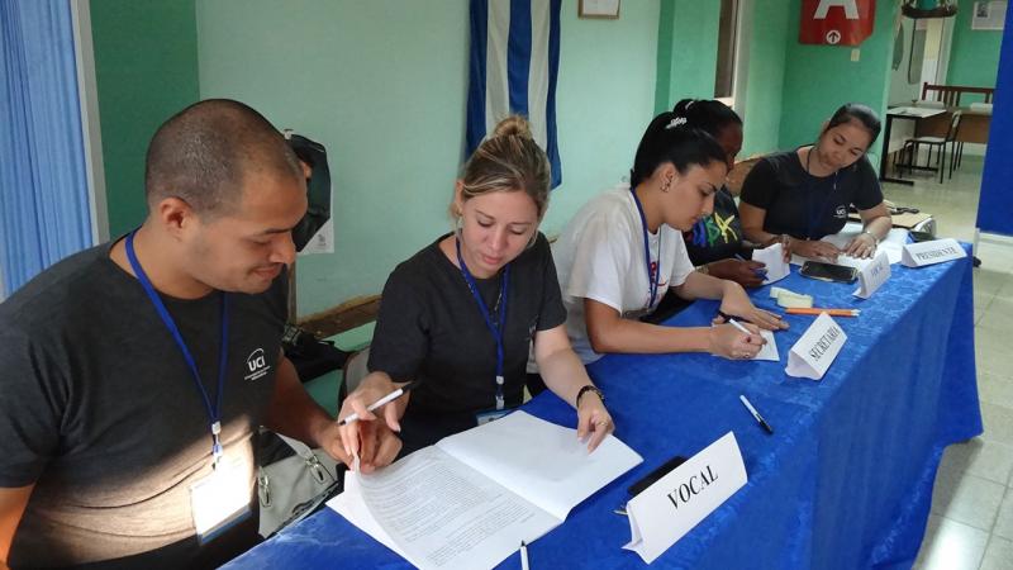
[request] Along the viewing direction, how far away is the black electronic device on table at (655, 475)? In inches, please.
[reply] Approximately 52.8 in.
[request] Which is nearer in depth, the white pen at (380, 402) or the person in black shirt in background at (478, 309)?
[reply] The white pen.
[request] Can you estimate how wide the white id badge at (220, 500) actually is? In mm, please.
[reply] Approximately 85 mm.
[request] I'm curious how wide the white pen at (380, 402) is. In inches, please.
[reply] Approximately 0.3 in.
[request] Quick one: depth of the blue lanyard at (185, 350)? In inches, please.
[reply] Approximately 49.5 in.
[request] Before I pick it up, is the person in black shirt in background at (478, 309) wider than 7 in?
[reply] Yes.
